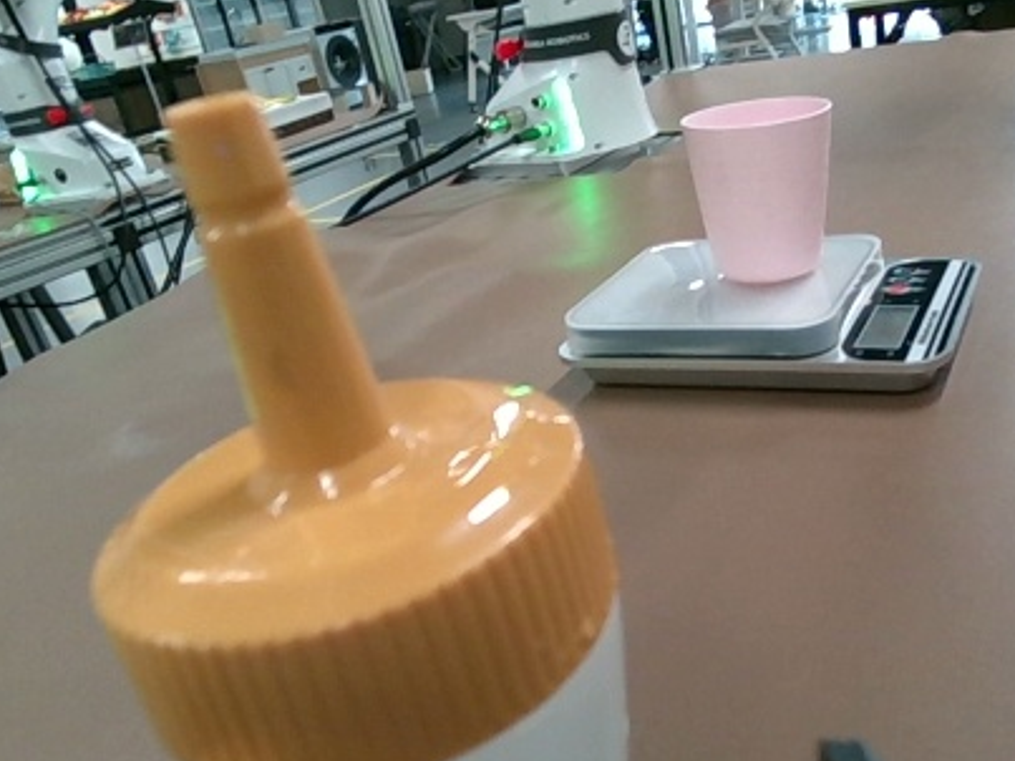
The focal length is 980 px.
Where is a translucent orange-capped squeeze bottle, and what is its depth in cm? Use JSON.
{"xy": [358, 608], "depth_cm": 9.1}
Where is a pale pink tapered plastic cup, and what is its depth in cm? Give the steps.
Pixel: (761, 154)
Edges: (696, 188), (827, 188)
Size in the image = 827 − 696 = 131 px
Actual size ≈ 6.5 cm
Depth = focal length × actual size ÷ size in the image = 980 × 6.5 ÷ 131 = 48.6 cm
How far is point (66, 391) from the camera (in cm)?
66.4
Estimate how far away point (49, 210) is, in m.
1.51
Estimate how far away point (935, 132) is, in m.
0.95
